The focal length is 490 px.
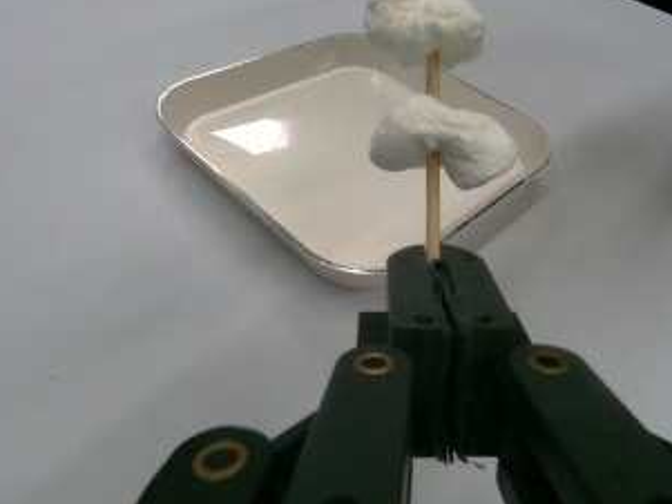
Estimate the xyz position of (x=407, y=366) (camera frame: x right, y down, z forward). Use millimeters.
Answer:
(11, 17, 70)

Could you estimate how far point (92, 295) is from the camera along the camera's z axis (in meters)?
0.18

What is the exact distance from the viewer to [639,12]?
43.2 cm

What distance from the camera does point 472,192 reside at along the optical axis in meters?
0.23

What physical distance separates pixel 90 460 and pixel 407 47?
0.14m

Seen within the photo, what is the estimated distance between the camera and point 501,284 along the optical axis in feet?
0.64

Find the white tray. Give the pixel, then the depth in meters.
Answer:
[242, 85], 0.259 meters

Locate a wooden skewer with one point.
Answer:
[432,201]

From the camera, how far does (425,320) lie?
0.08 metres

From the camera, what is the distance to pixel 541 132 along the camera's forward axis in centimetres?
23.9

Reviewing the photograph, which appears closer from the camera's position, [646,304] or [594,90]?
[646,304]

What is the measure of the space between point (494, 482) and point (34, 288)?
6.57 inches

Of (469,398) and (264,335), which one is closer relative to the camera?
(469,398)

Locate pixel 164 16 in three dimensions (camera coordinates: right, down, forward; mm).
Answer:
(-111, -154, 328)

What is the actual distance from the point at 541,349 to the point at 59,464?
134 millimetres

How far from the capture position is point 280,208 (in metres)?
0.21

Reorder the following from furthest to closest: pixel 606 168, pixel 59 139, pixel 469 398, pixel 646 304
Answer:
1. pixel 606 168
2. pixel 59 139
3. pixel 646 304
4. pixel 469 398

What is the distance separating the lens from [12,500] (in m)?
0.13

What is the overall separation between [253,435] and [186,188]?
17.3cm
